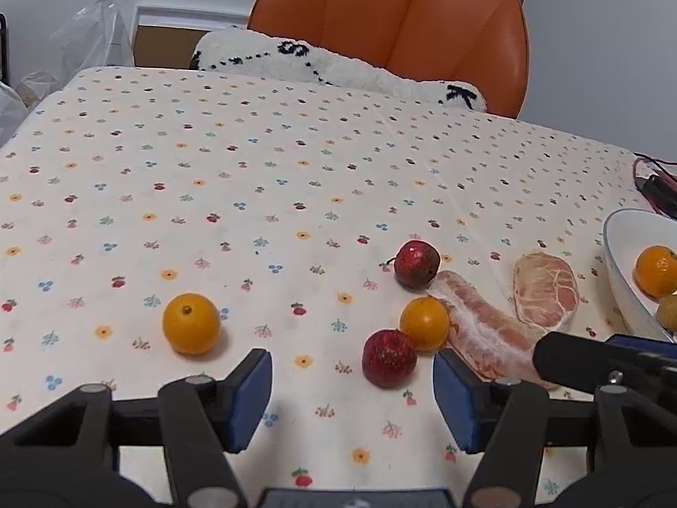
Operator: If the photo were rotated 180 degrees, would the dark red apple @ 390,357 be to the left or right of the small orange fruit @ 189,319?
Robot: left
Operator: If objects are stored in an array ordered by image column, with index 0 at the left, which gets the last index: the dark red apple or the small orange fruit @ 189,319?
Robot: the dark red apple
